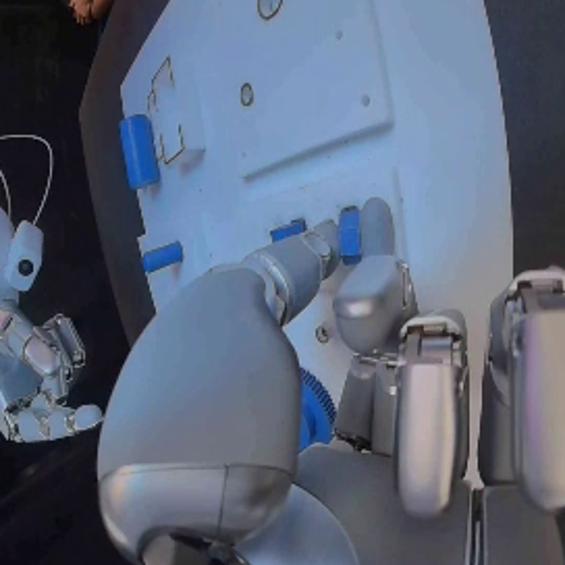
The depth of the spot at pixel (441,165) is 0.115 metres.
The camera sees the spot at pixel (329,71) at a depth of 0.134 metres.
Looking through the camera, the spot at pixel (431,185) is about 0.121 metres away.
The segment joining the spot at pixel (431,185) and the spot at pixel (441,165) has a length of 0.010 metres.
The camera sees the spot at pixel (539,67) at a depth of 0.074 metres.
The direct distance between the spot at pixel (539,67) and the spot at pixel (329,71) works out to 0.104 metres.
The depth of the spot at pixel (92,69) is 0.406 metres.
